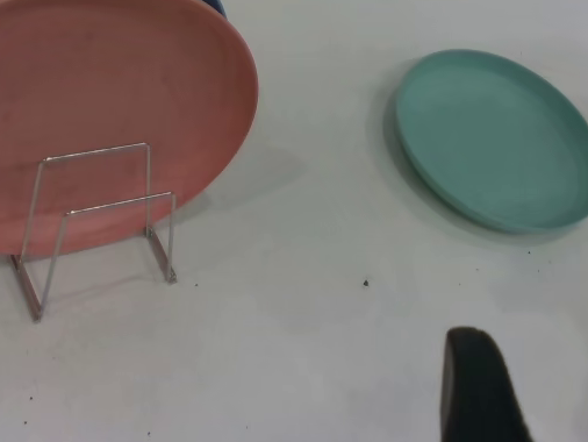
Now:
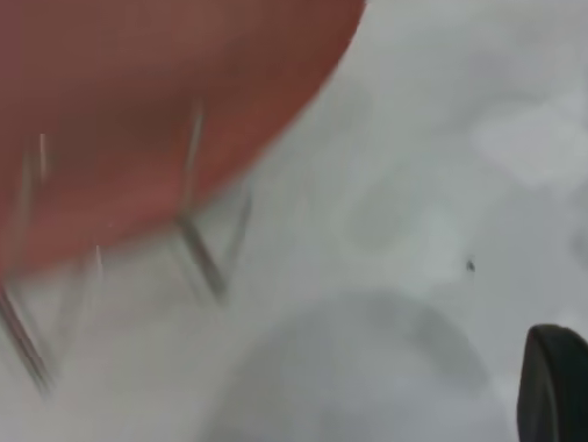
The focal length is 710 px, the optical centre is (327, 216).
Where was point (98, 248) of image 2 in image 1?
[88, 240]
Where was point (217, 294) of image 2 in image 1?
[169, 280]
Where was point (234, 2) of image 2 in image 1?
[179, 74]
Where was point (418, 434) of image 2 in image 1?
[305, 391]
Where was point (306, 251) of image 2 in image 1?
[239, 260]
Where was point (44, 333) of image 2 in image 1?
[44, 290]
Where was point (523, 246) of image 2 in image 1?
[411, 273]
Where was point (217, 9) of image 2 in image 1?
[169, 78]
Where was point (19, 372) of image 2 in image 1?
[23, 313]
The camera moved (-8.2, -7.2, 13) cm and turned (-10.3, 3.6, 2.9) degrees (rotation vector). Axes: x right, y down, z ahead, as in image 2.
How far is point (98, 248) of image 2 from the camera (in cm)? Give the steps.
Match in image 1: (88, 240)
Lens distortion: small
Corrected for the turn = (88, 240) rotated by (10.3, -3.6, -2.9) degrees = (33, 124)
Disparity in y = 124 - 248 = -124 px
Pixels from centre = 124 - 216 = -92 px
Depth = (focal length · move down - pixels from centre · move ahead) / disparity = (710 · (-7.2) - (-92) · 13) / (-124) = (-5112 - (-1196)) / (-124) = -3916 / (-124) = 31.6 cm
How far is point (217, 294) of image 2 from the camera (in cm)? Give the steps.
Match in image 1: (169, 280)
Lens distortion: small
Corrected for the turn = (169, 280) rotated by (10.3, -3.6, -2.9) degrees = (122, 161)
Disparity in y = 161 - 294 = -133 px
Pixels from centre = 161 - 216 = -55 px
Depth = (focal length · move down - pixels from centre · move ahead) / disparity = (710 · (-7.2) - (-55) · 13) / (-133) = (-5112 - (-715)) / (-133) = -4397 / (-133) = 33.1 cm
